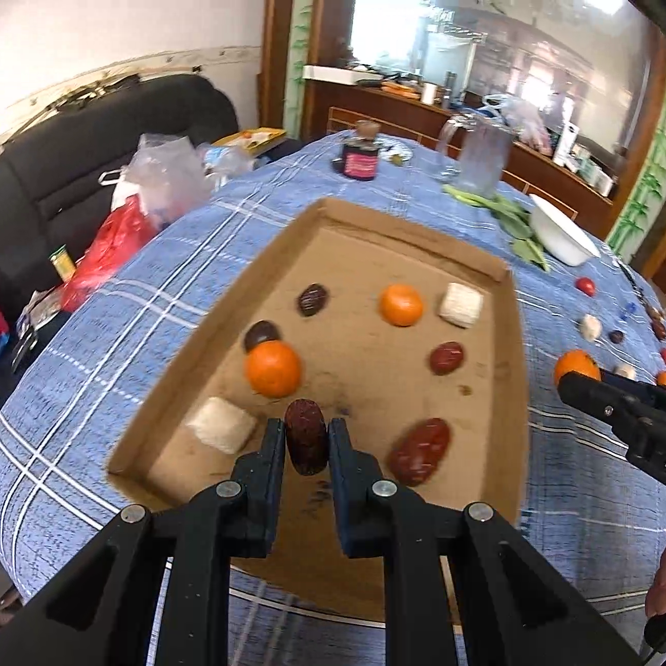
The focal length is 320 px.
Quick one: is the orange seen at (273,368) farther from the lens than the cardboard tray seen at (411,241), or closer?
Closer.
Given a 6.1 cm finger opening, is the white block seen at (222,424) too wide? Yes or no?
No.
Toward the dark red date seen at (306,442): must the large red date seen at (421,450) shift left or right in the frame?
Left.
Please say whether the orange seen at (273,368) appears left or right of the large red date seen at (421,450) in the photo.
Left.
Moving the white block seen at (222,424) toward the large red date seen at (421,450): is that a move to the left or to the right in this view?
Right.
